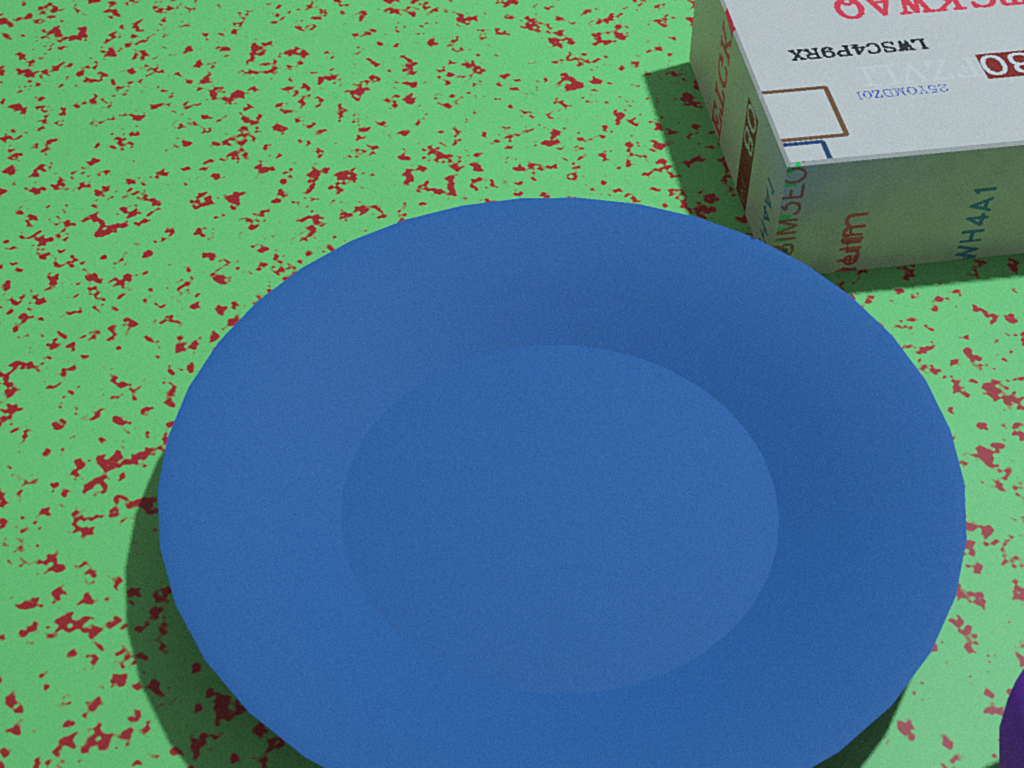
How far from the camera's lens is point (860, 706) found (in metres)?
0.298

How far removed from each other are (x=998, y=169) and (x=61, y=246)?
24.4 centimetres

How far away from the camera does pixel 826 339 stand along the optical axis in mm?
368

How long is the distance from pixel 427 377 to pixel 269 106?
0.403 feet

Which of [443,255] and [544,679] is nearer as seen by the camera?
[544,679]

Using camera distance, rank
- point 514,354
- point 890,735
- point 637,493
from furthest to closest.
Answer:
point 514,354 → point 637,493 → point 890,735

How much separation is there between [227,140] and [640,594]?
0.194m

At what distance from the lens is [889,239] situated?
39.9 centimetres

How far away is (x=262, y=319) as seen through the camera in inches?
14.54

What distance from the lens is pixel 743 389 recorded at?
0.370 m

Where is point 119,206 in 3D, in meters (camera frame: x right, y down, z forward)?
(-0.108, -0.049, 0.425)

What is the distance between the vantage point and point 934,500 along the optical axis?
33.3 cm

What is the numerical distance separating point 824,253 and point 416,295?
10.6cm

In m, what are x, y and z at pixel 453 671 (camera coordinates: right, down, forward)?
(-0.012, 0.060, 0.321)

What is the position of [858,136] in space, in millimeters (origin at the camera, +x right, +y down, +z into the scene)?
(86, -61, 382)

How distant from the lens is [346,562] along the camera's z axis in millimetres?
339

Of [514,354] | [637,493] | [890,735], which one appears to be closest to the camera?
[890,735]

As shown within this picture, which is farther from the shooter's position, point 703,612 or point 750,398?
point 750,398

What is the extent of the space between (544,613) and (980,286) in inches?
6.10

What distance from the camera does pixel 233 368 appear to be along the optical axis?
0.360 metres

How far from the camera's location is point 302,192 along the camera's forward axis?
42.9cm

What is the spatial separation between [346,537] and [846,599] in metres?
0.109

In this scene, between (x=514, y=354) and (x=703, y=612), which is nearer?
(x=703, y=612)
